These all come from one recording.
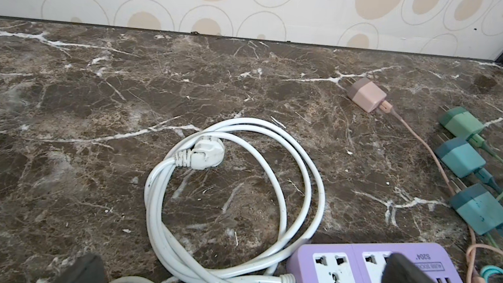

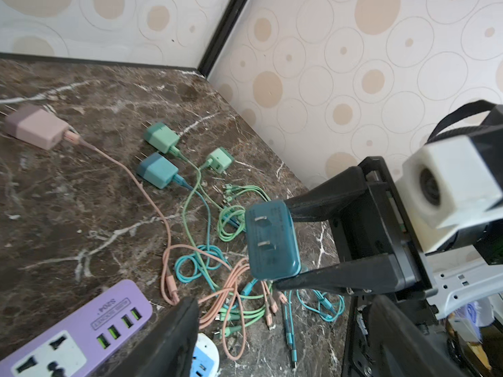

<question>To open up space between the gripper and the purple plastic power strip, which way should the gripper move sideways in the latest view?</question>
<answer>Right.</answer>
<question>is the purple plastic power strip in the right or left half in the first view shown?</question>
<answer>Right.</answer>
